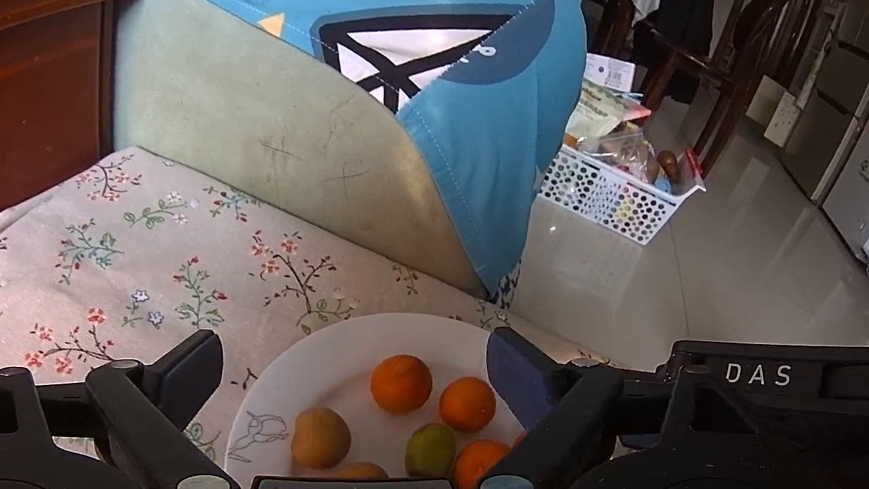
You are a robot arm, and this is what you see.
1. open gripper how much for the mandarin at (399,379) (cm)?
3.1 centimetres
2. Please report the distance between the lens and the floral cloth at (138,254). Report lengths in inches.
12.0 inches
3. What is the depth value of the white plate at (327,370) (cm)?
26.1 centimetres
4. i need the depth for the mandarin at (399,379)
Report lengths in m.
0.247 metres
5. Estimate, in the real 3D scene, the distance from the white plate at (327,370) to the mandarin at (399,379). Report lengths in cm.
3.9 centimetres
